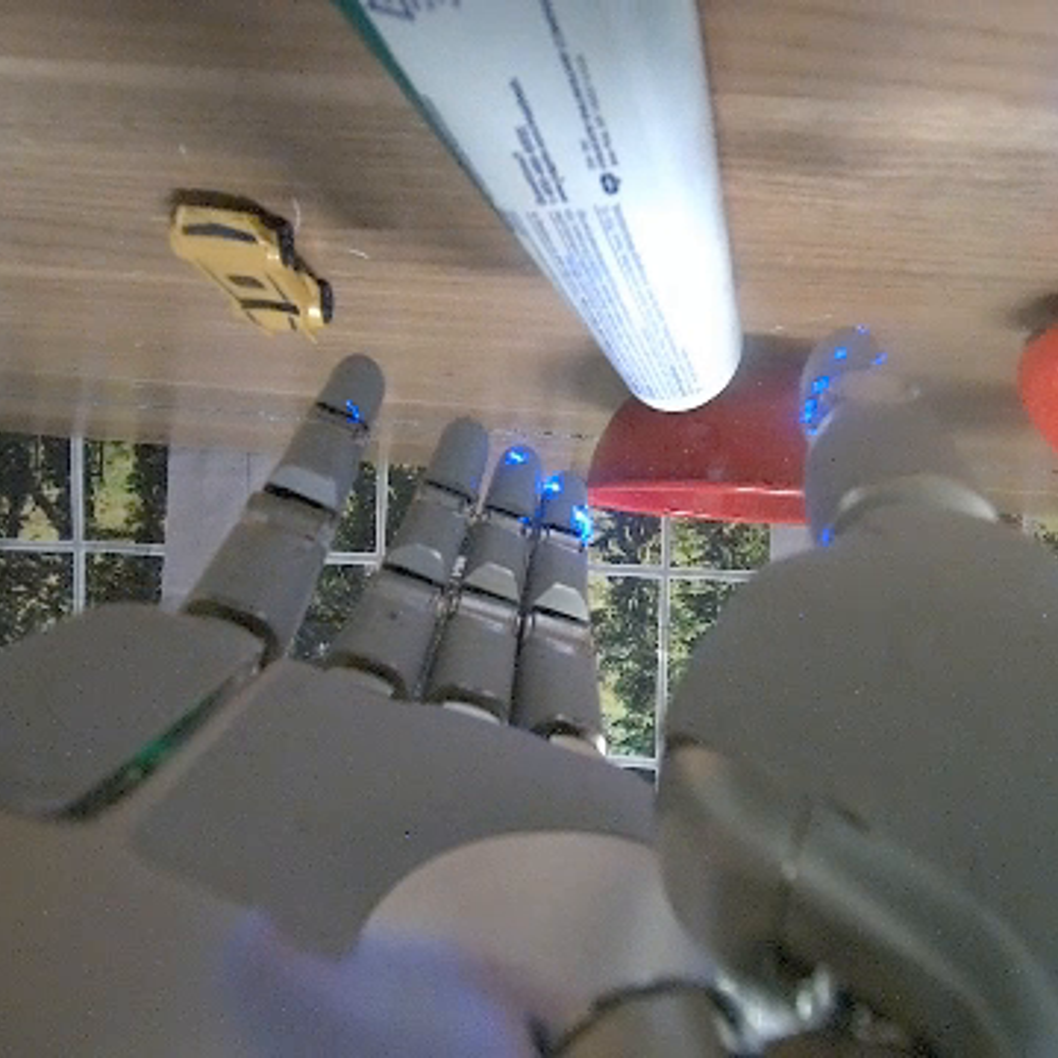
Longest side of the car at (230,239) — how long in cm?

About 5.6 centimetres

